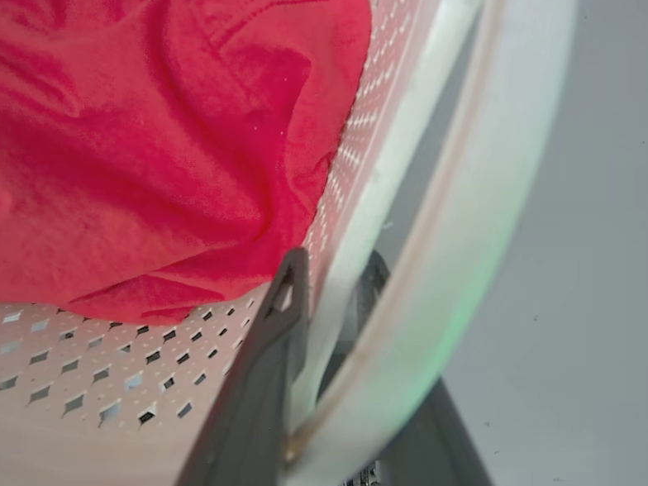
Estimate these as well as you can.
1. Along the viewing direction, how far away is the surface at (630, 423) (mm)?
About 364 mm
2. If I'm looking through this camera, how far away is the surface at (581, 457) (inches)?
About 14.4 in
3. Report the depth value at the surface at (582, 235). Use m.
About 0.341 m
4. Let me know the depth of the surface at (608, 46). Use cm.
About 34.6 cm
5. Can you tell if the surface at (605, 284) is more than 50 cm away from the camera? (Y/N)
N
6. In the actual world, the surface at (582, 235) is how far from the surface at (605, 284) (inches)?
About 1.8 in
